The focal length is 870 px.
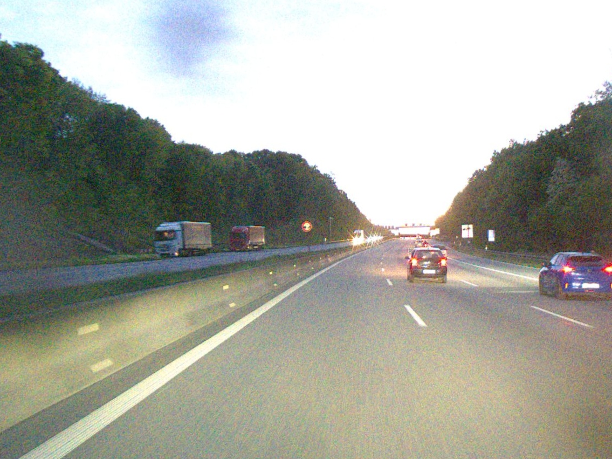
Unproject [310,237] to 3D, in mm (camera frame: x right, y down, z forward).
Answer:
(364, 600, 67298)

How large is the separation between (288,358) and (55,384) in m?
4.10

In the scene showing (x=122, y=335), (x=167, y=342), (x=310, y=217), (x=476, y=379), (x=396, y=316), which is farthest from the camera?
(x=310, y=217)

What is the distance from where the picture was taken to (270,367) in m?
11.2

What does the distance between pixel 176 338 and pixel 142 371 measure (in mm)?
3335

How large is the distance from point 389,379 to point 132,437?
3830 mm

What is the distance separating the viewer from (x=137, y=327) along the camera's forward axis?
40.3ft

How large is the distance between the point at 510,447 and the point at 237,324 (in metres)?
10.8

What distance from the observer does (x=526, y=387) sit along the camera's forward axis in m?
9.60

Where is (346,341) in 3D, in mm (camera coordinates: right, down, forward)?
(672, 1772, 14411)

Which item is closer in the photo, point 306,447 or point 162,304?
point 306,447

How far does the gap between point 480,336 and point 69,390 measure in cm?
824

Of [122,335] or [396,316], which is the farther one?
[396,316]

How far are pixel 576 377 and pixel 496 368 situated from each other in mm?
1116

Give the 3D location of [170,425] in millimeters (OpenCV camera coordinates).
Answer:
(-1163, 1613, 7602)

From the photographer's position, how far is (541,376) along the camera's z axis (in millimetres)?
10421

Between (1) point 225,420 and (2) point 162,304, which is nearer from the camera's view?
(1) point 225,420

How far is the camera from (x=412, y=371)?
10.9 m

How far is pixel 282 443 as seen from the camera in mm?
6899

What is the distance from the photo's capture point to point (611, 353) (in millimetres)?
12746

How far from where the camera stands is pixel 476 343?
1401cm

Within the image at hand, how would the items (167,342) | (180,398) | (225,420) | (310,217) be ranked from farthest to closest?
(310,217) > (167,342) > (180,398) > (225,420)

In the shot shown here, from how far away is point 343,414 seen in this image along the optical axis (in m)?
8.02
